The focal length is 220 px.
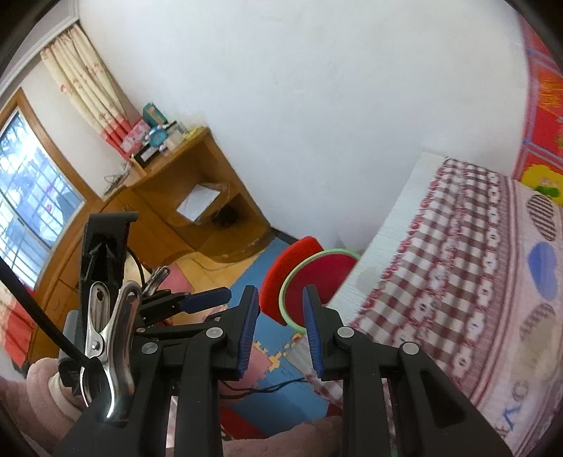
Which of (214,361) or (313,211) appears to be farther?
(313,211)

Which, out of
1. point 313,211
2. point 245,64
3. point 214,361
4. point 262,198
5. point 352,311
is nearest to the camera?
point 214,361

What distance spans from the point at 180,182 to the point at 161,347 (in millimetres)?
1312

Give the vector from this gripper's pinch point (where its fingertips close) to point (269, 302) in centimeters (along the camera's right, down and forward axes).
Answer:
(-3.8, 15.8, 48.5)

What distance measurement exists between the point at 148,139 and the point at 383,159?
110.4 cm

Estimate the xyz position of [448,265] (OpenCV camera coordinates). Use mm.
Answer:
(185, 34, 188)

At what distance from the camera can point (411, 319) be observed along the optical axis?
6.96 inches

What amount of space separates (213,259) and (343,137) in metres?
1.267

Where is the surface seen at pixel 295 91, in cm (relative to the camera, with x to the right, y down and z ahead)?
(3.0, -31.8, 40.3)

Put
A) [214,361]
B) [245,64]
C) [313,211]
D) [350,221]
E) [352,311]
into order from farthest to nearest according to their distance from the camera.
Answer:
[313,211] → [350,221] → [245,64] → [352,311] → [214,361]

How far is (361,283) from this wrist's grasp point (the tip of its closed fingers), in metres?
0.133

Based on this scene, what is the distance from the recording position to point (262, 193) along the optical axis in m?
1.007

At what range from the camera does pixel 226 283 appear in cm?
133.0

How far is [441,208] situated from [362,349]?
0.846 ft

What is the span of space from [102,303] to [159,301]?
10.3 centimetres

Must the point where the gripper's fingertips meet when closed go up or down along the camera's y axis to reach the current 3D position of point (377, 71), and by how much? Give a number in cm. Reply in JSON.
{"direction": "up", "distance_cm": 30.5}

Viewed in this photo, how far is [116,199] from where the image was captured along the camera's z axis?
114.3 centimetres

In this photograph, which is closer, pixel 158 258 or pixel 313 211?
pixel 313 211

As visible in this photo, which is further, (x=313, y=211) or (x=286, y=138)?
(x=313, y=211)

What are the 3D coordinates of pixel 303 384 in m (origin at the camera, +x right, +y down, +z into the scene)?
(0.094, 0.664, 0.804)

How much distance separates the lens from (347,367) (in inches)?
2.60

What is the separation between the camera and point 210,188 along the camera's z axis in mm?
1187

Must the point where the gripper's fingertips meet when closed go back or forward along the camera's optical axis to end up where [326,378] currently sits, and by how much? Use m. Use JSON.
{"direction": "back", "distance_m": 0.061}

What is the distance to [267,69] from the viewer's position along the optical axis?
38.7cm

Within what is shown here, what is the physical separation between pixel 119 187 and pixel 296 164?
121.3 centimetres

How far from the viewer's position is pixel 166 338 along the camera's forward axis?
0.408ft

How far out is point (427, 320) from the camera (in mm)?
168
